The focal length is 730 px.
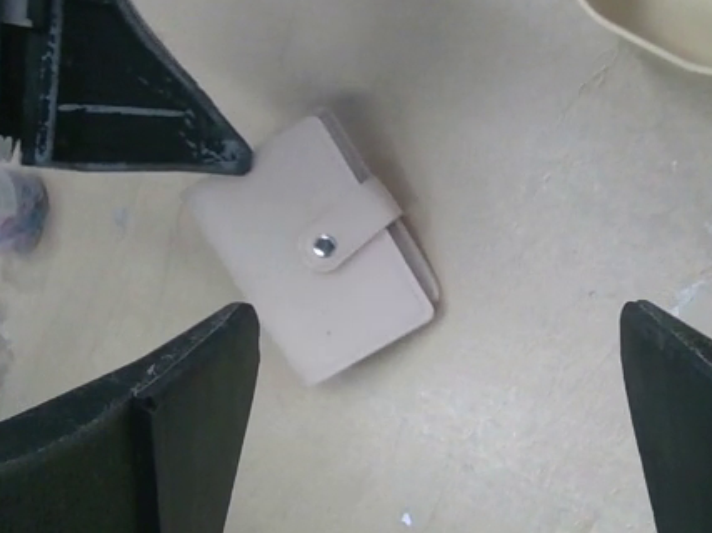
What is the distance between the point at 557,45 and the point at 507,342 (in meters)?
0.13

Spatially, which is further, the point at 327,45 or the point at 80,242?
the point at 80,242

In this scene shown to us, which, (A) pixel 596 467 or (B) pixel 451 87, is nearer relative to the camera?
(A) pixel 596 467

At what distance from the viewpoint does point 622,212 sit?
0.28 m

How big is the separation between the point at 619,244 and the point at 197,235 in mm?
240

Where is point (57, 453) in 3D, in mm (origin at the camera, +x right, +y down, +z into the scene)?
(-30, 19, 79)

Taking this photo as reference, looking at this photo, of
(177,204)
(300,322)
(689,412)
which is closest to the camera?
(689,412)

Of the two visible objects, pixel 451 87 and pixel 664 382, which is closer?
pixel 664 382

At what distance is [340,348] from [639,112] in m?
0.17

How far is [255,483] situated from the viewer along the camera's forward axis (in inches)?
15.63

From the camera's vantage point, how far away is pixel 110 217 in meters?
0.47

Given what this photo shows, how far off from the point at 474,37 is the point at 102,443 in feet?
0.90

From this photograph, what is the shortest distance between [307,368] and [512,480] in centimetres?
10.6

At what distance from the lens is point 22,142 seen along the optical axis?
0.27m

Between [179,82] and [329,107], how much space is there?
94 millimetres

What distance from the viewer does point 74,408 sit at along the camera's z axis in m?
0.10

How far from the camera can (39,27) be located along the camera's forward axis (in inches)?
9.91

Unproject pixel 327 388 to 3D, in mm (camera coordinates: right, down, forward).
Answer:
(-13, 61, 367)

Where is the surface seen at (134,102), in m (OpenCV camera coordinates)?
(-0.084, -0.063, 0.286)

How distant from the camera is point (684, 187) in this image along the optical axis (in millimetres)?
264

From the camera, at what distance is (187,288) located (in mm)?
427

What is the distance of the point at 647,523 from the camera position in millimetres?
273

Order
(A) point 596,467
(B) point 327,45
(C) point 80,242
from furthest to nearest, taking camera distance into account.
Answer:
(C) point 80,242
(B) point 327,45
(A) point 596,467
